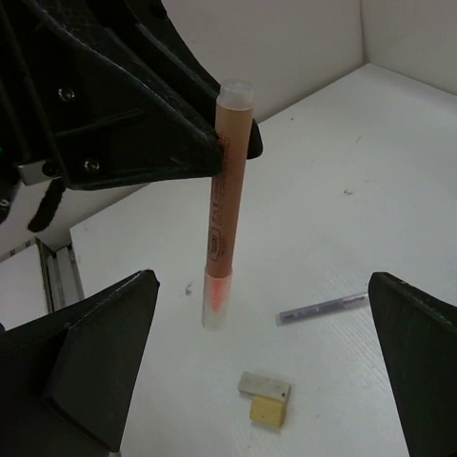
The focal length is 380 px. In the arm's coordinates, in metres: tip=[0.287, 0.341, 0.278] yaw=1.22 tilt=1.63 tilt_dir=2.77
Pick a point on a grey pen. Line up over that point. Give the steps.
Grey pen: at (326, 307)
Where the gripper would land: (334, 456)
Error right in the picture ≈ 0.012 m (measured parallel to the ground, though from here the point appears left of the landing spot)
Error up in the picture ≈ 0.151 m
Picture right, in the arm's axes = (cos(yaw), sin(yaw)) = (cos(1.22), sin(1.22)) = (0.344, 0.939)
Picture up, in the arm's axes = (-sin(yaw), cos(yaw)) = (-0.939, 0.344)
Move = error right × picture right + error up × picture up = 0.012 × (0.344, 0.939) + 0.151 × (-0.939, 0.344) = (-0.138, 0.063) m
Target = tip + move = (0.287, 0.341) + (-0.138, 0.063) = (0.149, 0.404) m
Length of the move = √((-0.138)² + 0.063²) = 0.152 m
Lined up before the move (within 0.02 m)? 0.152 ≥ 0.02, so no
